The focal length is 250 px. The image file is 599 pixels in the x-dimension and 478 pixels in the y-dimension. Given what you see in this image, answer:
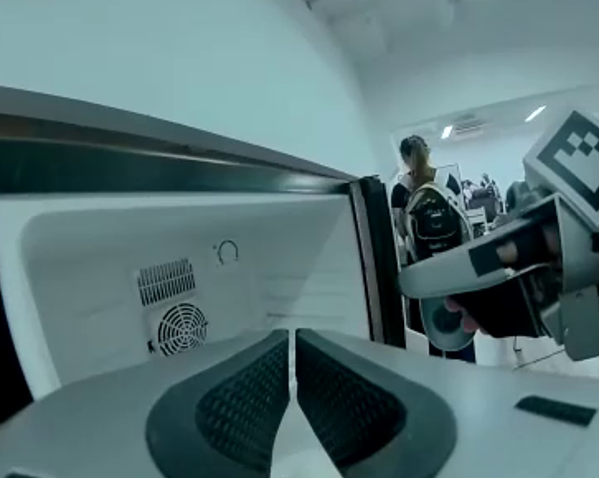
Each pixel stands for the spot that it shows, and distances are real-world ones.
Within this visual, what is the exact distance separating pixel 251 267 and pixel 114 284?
0.239 m

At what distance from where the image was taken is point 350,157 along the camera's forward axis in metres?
1.611

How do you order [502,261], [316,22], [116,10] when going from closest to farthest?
1. [502,261]
2. [116,10]
3. [316,22]

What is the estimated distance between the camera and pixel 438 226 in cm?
121.1

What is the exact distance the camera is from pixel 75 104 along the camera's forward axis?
26.6cm

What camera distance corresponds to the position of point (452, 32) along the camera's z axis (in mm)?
2087

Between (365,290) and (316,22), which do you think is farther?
(316,22)

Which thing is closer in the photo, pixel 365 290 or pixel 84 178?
pixel 84 178

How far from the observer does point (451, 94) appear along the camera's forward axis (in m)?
2.333

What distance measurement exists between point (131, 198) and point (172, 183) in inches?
0.96

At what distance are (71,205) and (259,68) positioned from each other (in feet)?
2.859

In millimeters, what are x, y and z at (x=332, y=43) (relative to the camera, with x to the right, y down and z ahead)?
(298, -1672, 1759)

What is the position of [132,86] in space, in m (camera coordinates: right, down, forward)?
(-0.297, -0.268, 0.342)

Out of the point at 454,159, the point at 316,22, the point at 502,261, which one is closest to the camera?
the point at 502,261

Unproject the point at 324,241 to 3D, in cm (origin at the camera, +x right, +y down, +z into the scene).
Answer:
(3.9, 0.4, 38.9)

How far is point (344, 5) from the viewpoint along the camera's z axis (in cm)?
165.4

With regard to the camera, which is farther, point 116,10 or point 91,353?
point 116,10

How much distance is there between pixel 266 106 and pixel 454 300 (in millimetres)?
784

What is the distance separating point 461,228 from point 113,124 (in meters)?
1.426

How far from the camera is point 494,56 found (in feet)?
6.533

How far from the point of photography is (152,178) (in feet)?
0.350

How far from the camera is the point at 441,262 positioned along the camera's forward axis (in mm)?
168

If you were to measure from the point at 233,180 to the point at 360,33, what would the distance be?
291.9 cm
